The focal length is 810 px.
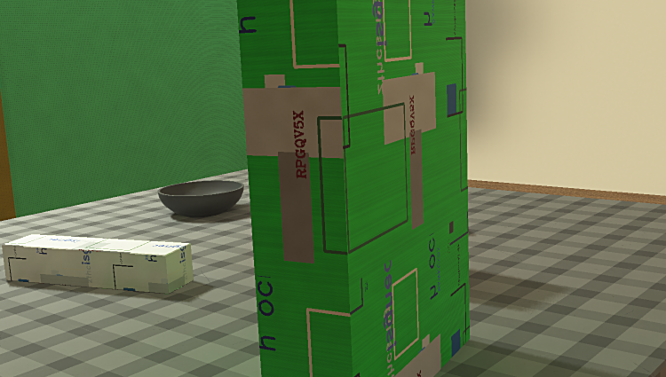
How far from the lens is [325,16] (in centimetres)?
39.9

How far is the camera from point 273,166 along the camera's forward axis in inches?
16.88

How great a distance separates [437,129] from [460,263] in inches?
4.25

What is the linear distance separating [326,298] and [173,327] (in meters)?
0.27

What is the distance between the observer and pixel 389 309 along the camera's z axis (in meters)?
0.47

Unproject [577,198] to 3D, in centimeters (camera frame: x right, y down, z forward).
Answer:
(32.5, 1.3, 108.7)

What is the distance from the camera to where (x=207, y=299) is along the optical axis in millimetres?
725

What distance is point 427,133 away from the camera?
50.8cm

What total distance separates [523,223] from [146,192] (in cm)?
60.7

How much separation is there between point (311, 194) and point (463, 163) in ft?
0.60

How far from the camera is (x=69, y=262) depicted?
77.9 cm

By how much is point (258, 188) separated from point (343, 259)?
0.198 ft

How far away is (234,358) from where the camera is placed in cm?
58.5

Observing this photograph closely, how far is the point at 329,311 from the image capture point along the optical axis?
42.9 cm

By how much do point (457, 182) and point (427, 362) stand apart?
0.409ft

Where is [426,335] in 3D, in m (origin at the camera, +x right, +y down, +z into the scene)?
(0.060, 0.095, 0.523)

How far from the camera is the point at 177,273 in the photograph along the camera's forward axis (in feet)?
2.48

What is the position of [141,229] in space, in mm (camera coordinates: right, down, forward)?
(-241, 51, 1019)
